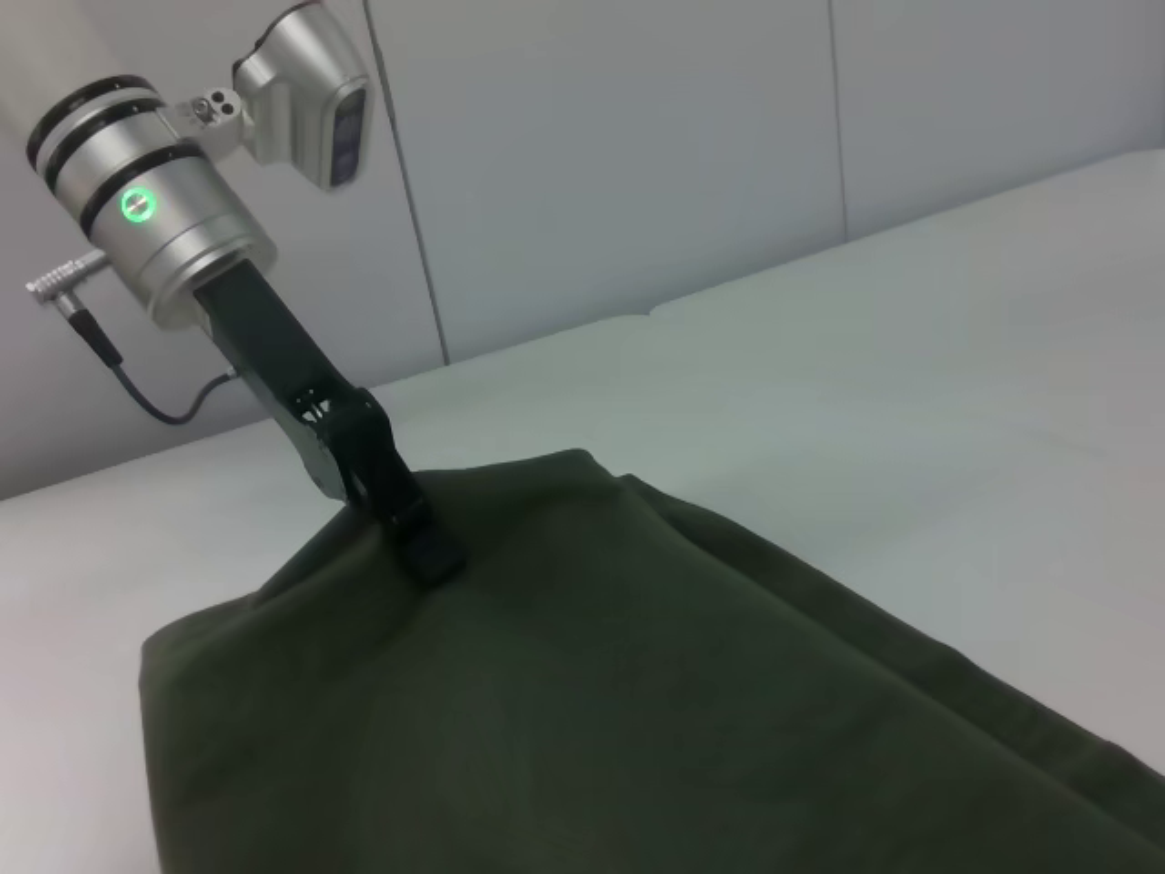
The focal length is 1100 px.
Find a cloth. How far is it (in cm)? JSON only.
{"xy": [638, 691], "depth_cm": 38.5}
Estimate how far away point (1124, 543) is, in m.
0.429
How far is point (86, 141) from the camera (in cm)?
39.6
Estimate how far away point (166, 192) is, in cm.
40.2
